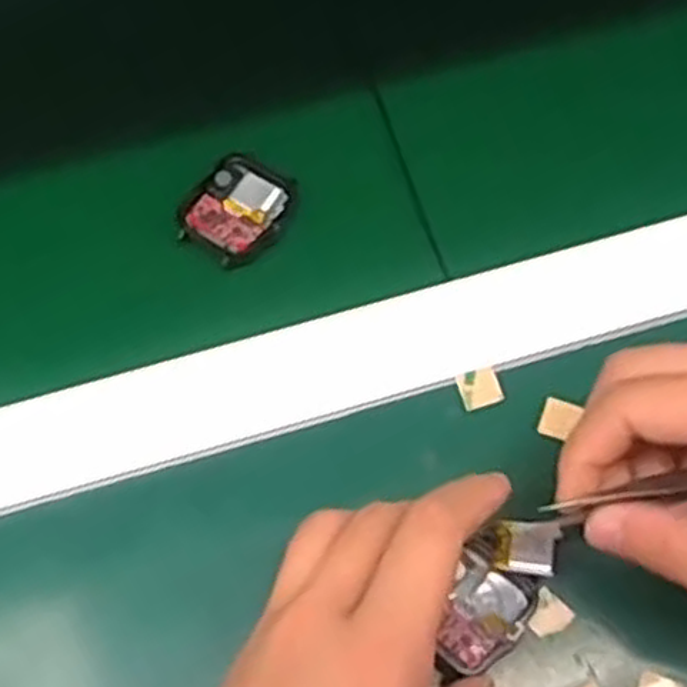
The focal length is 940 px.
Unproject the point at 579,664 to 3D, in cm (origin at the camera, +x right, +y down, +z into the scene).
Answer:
(8.3, 11.3, 31.9)

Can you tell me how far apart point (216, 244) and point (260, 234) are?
0.060 ft

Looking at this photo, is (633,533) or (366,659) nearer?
(366,659)

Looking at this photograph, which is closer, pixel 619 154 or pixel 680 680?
pixel 680 680

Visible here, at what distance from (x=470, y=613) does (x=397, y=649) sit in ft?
0.24

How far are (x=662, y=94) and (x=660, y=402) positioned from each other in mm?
425

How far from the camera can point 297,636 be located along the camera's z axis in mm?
258

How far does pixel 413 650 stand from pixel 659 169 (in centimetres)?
50.1

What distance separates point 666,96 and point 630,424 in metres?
0.42

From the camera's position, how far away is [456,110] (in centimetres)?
71.3

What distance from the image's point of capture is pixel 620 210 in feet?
2.26

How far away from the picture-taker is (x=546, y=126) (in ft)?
2.27

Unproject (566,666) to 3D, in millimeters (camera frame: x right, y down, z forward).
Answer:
(79, 114, 319)

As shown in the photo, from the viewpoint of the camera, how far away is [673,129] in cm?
64.9

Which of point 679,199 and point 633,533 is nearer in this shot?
point 633,533

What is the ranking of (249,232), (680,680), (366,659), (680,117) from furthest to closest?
1. (680,117)
2. (249,232)
3. (680,680)
4. (366,659)

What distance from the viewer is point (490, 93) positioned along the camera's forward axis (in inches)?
27.61

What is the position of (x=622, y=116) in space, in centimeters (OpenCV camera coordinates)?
(18.9, -15.2, 66.6)

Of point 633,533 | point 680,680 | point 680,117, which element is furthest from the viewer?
point 680,117

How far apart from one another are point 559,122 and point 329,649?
52.0 cm

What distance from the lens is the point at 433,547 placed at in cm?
26.6

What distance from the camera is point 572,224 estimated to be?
713 millimetres

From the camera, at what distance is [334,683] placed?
0.25m
